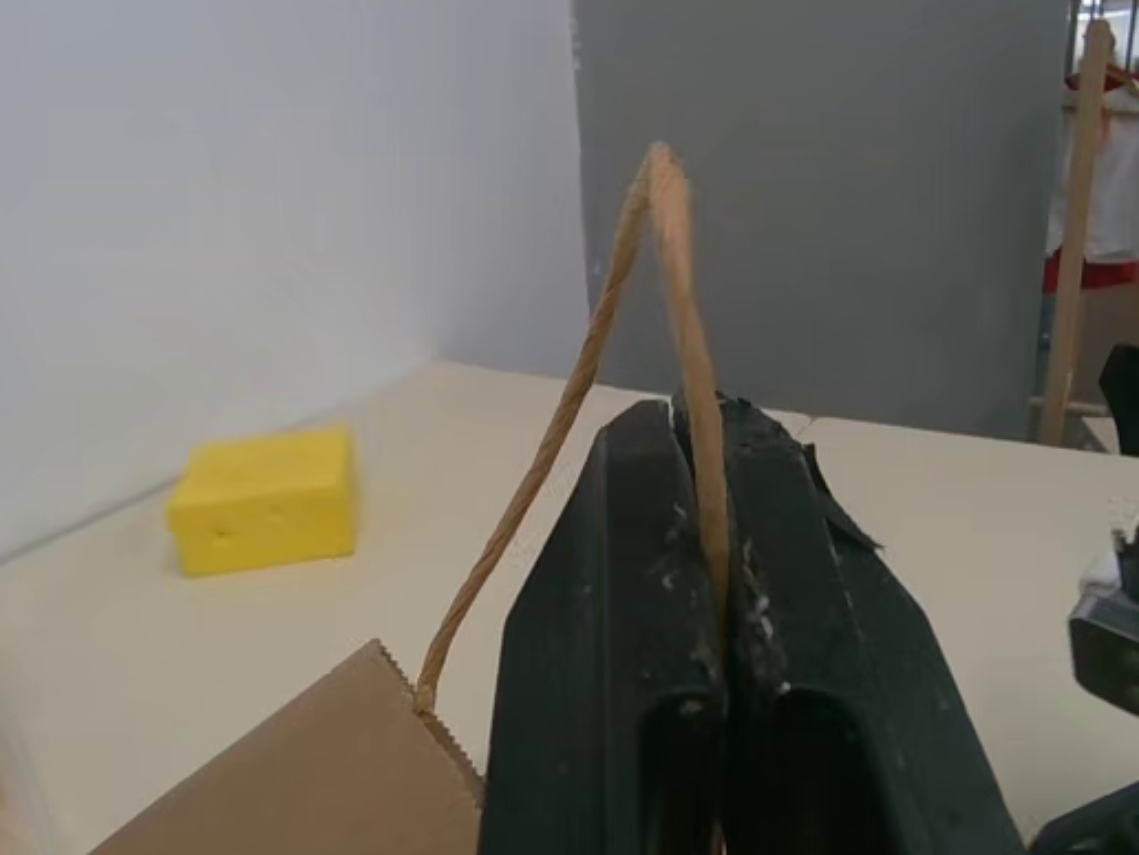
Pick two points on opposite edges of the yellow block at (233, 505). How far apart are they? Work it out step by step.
Physical size ≈ 10.4 cm
Opposite edges: (167, 514), (353, 490)
Apparent size = √((353 - 167)² + (514 - 490)²) = 188 px
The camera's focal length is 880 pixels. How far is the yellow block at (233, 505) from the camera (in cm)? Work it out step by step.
Distance = focal length × physical size / apparent size = 880 × 10.4 / 188 = 48.7 cm
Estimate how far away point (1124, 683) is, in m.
0.244
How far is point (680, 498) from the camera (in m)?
0.068
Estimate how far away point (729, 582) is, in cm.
6.3
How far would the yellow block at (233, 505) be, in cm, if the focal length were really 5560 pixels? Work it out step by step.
Distance = focal length × physical size / apparent size = 5560 × 10.4 / 188 = 307.6 cm
